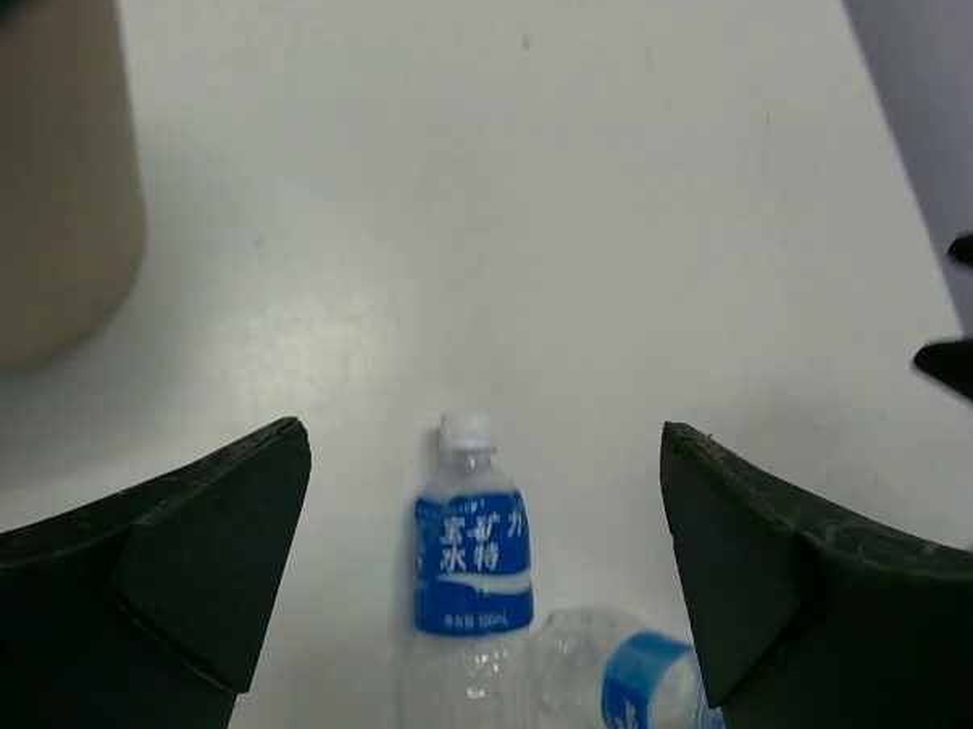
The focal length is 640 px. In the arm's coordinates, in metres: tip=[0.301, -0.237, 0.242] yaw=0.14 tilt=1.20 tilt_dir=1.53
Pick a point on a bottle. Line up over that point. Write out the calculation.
Bottle: at (468, 694)
Where the gripper would land: (324, 492)
Gap right in the picture ≈ 0.090 m
Gap up in the picture ≈ -0.110 m
Picture right, in the arm's axes = (cos(yaw), sin(yaw)) = (cos(0.14), sin(0.14)) = (0.990, 0.140)
Picture up, in the arm's axes = (-sin(yaw), cos(yaw)) = (-0.140, 0.990)
Move = gap right × picture right + gap up × picture up = 0.090 × (0.990, 0.140) + (-0.110) × (-0.140, 0.990) = (0.104, -0.096) m
Goal = tip + move = (0.301, -0.237) + (0.104, -0.096) = (0.405, -0.333) m
Length of the move = √(0.104² + (-0.096)²) = 0.142 m
Lined up before moving (within 0.02 m)? 0.142 ≥ 0.02, so no
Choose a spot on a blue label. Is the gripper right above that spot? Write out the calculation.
Blue label: at (475, 537)
Where the gripper would land: (324, 492)
Gap right in the picture ≈ 0.064 m
Gap up in the picture ≈ -0.023 m
Picture right, in the arm's axes = (cos(yaw), sin(yaw)) = (cos(0.14), sin(0.14)) = (0.990, 0.140)
Picture up, in the arm's axes = (-sin(yaw), cos(yaw)) = (-0.140, 0.990)
Move = gap right × picture right + gap up × picture up = 0.064 × (0.990, 0.140) + (-0.023) × (-0.140, 0.990) = (0.067, -0.014) m
Goal = tip + move = (0.301, -0.237) + (0.067, -0.014) = (0.368, -0.251) m
Length of the move = √(0.067² + (-0.014)²) = 0.068 m
Lined up (within 0.02 m)? 0.068 ≥ 0.02, so no
